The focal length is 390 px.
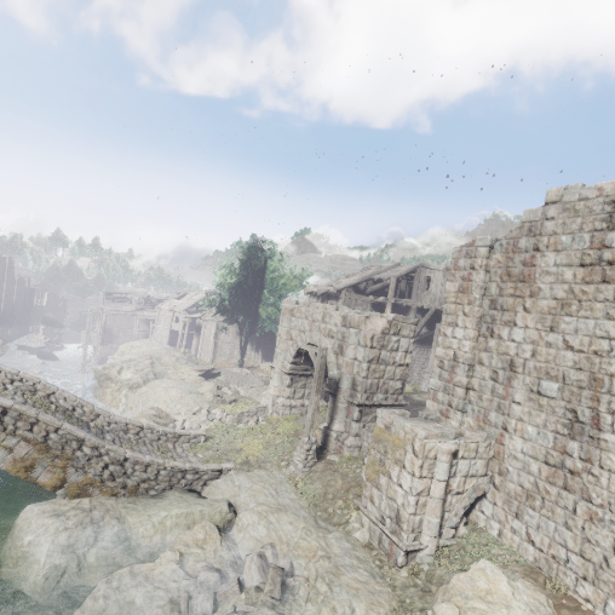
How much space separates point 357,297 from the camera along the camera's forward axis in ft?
98.3

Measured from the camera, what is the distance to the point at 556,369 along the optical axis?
989 cm

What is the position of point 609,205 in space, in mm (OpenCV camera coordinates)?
(7117, -2355, 9600)

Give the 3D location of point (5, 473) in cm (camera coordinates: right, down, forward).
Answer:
(-1225, 678, 1483)

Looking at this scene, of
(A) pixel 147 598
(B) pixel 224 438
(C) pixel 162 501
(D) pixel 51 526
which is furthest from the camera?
(B) pixel 224 438

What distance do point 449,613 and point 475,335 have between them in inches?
294

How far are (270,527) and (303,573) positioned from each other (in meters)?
2.10

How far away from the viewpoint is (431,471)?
9.95 m

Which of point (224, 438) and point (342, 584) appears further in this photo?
point (224, 438)

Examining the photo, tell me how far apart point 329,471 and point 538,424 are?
732cm

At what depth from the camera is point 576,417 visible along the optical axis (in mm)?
9296

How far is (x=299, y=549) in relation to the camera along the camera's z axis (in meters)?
10.5

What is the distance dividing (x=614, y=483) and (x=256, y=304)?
3268 cm

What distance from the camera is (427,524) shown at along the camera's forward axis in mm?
9866

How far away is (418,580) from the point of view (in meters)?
9.27

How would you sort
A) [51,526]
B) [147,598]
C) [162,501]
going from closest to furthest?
[147,598]
[51,526]
[162,501]

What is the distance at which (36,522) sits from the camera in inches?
408

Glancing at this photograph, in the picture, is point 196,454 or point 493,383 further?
point 196,454

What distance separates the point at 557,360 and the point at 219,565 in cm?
1037

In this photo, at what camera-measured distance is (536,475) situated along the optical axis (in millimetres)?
9821

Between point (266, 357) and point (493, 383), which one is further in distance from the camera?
point (266, 357)

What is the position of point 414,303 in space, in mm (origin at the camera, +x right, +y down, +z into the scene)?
(7905, -160, 29143)

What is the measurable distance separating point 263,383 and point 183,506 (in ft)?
56.6
